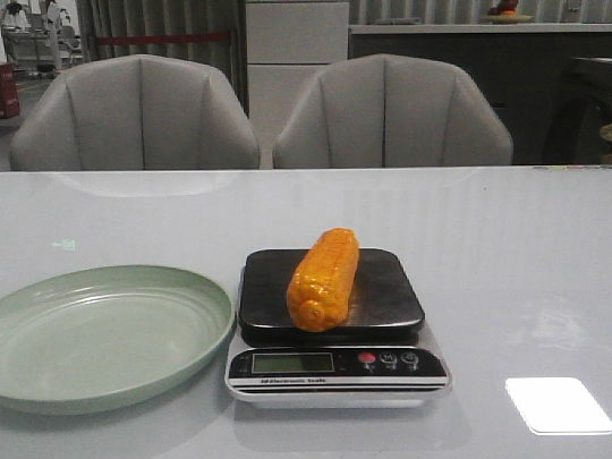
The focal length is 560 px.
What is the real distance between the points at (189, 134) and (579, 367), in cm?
95.8
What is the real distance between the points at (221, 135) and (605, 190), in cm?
70.6
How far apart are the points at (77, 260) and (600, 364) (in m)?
0.511
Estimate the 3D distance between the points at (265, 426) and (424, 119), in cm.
98.0
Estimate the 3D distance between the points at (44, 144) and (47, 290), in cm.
73.8
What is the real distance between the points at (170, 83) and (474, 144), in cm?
65.4
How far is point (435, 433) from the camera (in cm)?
35.1
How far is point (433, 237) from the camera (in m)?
0.663
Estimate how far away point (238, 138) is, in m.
1.128
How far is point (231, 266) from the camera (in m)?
0.595
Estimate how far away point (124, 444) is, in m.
0.344
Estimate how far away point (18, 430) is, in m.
0.355
